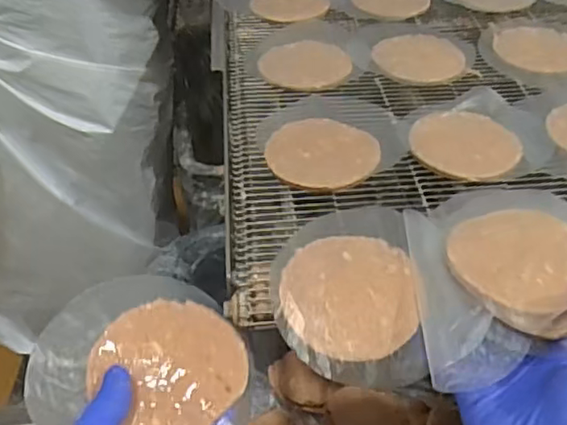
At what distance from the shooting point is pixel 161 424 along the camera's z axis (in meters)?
0.322

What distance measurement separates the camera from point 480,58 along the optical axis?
56.0 centimetres

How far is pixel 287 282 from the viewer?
362 millimetres

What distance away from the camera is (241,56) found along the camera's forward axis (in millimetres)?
583

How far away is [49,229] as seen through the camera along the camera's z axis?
0.824 m

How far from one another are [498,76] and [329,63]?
0.159 metres

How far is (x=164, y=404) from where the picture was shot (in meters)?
0.327

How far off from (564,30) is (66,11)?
1.746 ft

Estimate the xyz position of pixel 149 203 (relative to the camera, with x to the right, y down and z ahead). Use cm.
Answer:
(-18.5, -1.3, 83.2)

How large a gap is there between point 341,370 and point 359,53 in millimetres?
340

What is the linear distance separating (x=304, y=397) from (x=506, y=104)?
43.1 centimetres

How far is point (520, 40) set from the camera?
1.913 feet

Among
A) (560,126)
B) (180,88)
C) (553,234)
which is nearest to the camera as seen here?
(553,234)

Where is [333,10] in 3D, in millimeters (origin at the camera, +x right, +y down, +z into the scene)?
(54, -220, 646)

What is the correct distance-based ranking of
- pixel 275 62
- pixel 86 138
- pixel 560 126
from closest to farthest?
1. pixel 560 126
2. pixel 275 62
3. pixel 86 138

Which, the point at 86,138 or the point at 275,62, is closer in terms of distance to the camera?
the point at 275,62

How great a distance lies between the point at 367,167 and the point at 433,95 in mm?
130

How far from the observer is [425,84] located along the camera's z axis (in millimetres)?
538

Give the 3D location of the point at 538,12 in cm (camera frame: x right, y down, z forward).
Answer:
(28.2, -22.1, 64.4)

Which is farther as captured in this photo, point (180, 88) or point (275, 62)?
point (180, 88)

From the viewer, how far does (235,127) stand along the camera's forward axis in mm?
502

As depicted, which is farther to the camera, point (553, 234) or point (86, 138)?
point (86, 138)

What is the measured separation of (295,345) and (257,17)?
0.418 m
